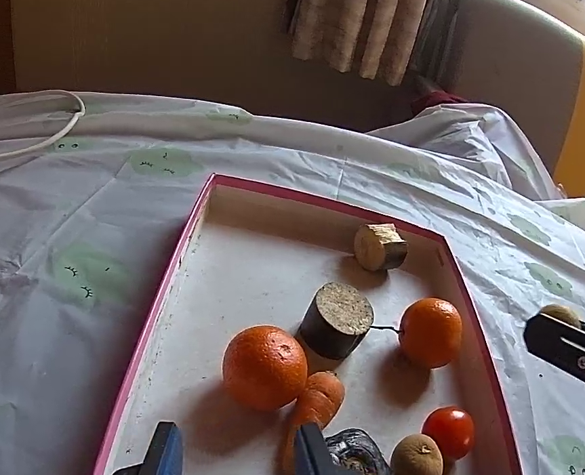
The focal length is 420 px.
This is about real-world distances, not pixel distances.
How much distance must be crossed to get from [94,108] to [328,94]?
0.91 metres

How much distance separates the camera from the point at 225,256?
0.880 ft

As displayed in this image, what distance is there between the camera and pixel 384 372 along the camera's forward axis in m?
0.22

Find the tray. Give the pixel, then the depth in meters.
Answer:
[148,324], 0.174 meters

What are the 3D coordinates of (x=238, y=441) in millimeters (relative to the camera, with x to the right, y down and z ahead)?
(-22, 89, 167)

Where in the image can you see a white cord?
(32, 148)

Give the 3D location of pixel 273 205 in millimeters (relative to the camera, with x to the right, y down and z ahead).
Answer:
(-13, -23, 301)

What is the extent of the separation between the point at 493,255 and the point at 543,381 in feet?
0.47

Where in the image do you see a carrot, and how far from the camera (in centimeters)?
(314, 402), 17.4 centimeters

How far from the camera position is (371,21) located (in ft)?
3.14

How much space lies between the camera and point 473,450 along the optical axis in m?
0.19

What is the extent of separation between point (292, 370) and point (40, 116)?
422mm

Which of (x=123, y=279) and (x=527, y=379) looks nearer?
(x=123, y=279)

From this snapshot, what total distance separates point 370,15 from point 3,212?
38.55 inches

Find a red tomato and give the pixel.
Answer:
(448, 431)

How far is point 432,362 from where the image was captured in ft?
0.71

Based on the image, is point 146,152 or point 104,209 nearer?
point 104,209

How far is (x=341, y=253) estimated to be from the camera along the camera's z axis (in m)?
0.30

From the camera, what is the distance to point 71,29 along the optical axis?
1213 millimetres

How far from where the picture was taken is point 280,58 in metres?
1.20

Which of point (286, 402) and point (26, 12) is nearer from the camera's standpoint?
point (286, 402)
